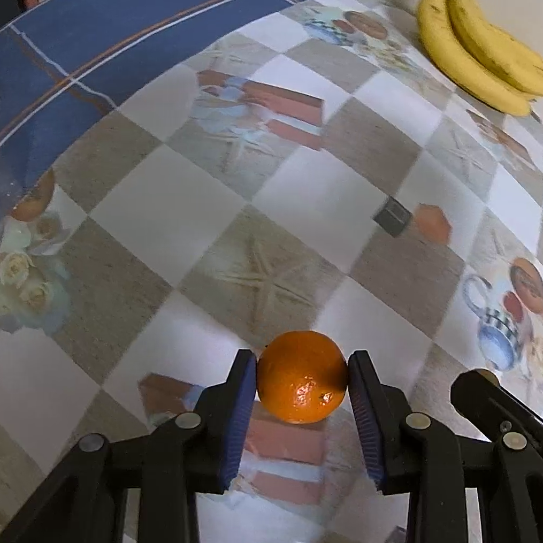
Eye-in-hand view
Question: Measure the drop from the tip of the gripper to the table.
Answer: 1.1 inches

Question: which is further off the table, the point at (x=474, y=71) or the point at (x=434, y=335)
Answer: the point at (x=474, y=71)

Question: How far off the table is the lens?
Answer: 6.3 inches

